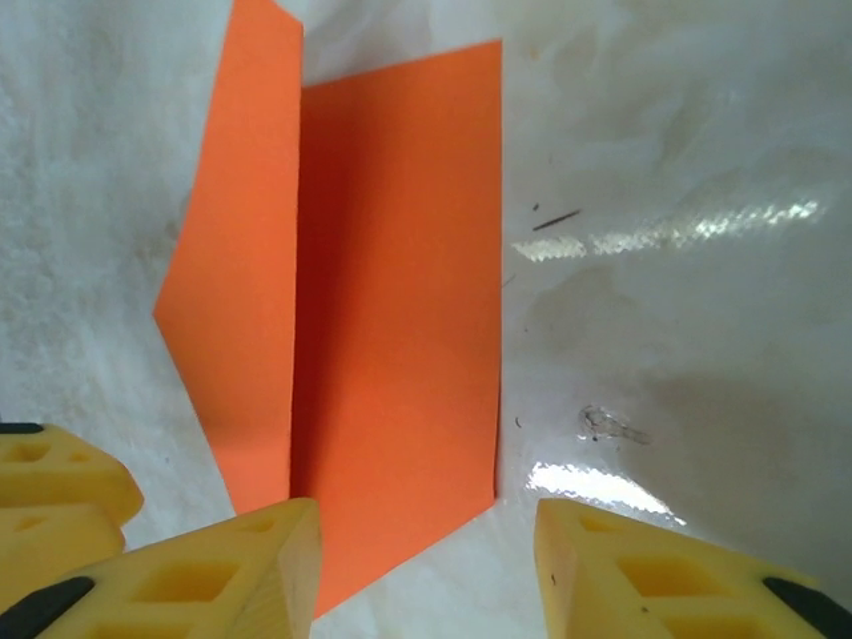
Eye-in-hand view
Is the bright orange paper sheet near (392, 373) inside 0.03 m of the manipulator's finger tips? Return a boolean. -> false
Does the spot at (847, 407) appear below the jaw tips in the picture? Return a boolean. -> false
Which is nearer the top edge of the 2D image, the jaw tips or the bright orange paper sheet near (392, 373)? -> the bright orange paper sheet near (392, 373)
